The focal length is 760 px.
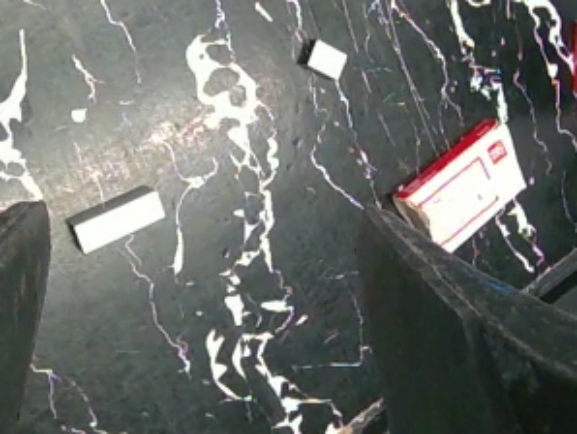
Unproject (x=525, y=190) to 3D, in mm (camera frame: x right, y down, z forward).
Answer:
(125, -15, 418)

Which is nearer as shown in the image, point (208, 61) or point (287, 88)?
point (208, 61)

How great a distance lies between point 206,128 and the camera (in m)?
0.316

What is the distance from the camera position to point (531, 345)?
3.28 inches

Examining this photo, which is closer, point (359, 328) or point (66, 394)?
point (66, 394)

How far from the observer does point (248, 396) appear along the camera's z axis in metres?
0.353

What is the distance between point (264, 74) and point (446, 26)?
0.339 feet

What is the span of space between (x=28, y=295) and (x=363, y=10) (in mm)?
251

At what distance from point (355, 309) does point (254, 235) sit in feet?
0.226

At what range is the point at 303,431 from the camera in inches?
14.66

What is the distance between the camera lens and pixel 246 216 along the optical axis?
33.4cm

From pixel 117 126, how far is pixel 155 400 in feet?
0.388

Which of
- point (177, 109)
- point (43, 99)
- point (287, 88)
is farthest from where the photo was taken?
point (287, 88)

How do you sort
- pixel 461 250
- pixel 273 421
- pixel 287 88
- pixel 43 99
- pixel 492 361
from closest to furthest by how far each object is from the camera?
pixel 492 361
pixel 43 99
pixel 287 88
pixel 273 421
pixel 461 250

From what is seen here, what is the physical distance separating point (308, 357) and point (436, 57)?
0.511 ft

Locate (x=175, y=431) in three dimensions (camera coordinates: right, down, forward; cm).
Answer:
(-5.0, 9.2, 33.7)

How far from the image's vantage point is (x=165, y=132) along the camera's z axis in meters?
0.307

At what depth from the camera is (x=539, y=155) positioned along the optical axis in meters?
0.419

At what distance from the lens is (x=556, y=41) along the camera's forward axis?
1.343ft

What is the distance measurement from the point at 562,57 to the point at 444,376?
1.165 ft

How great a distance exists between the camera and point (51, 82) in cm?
27.9

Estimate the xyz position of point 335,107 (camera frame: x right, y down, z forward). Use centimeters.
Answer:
(2.1, -5.0, 34.7)

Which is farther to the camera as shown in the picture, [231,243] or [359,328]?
[359,328]
